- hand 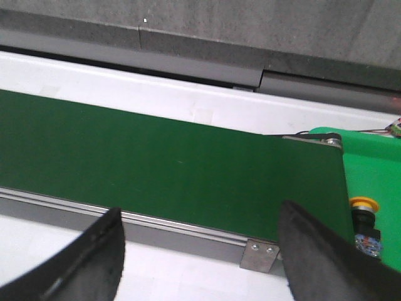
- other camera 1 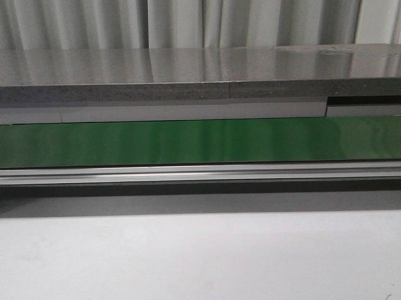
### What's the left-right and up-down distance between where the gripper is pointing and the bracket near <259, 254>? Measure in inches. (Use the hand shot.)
I'd say 2.4 inches right and 6.2 inches down.

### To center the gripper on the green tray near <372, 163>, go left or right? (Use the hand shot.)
Confirmed: right.

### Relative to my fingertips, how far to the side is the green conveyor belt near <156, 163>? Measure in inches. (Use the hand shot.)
I'd say 2.2 inches left.

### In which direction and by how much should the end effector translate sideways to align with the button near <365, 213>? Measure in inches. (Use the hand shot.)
Best guess: 7.9 inches right.

